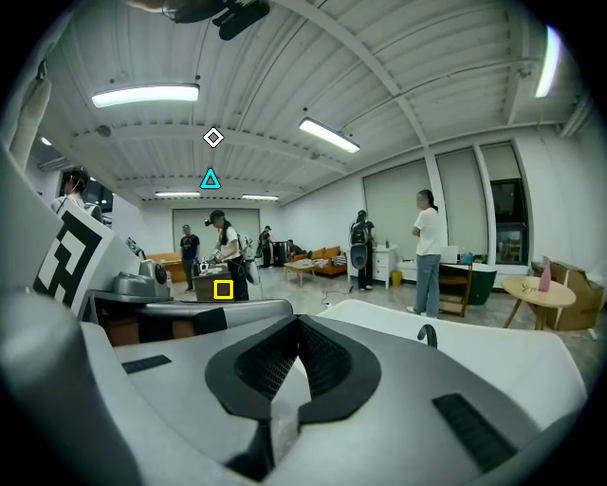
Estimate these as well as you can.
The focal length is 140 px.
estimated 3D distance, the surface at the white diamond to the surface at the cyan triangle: 1.85m
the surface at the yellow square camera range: 1.61m
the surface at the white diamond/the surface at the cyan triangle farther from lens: the surface at the cyan triangle
